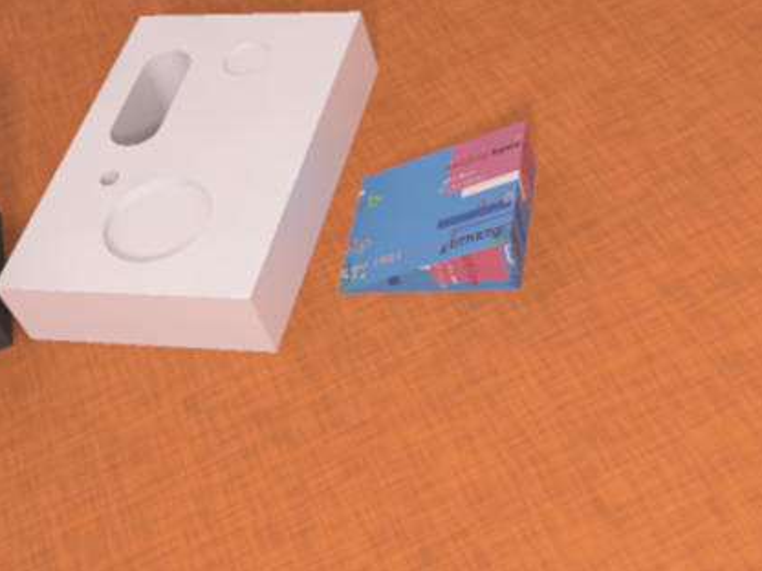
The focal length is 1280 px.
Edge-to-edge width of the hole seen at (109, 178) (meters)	0.010
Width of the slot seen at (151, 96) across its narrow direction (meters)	0.028
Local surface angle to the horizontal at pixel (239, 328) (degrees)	90
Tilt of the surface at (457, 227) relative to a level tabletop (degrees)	20
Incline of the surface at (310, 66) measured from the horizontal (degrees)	0
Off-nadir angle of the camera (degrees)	43
